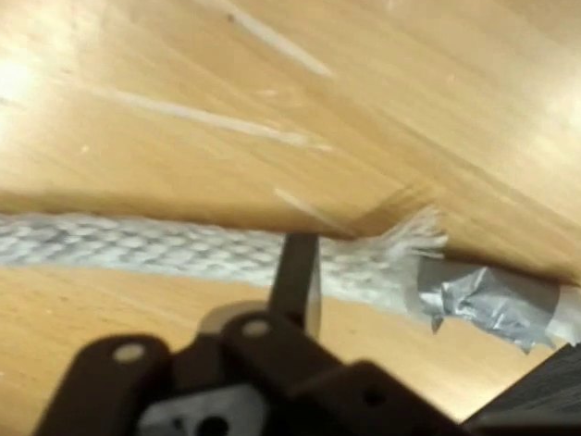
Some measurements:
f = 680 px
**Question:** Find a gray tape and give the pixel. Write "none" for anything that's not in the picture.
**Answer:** (484, 297)

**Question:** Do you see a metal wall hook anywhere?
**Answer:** no

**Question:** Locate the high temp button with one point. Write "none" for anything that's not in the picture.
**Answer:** none

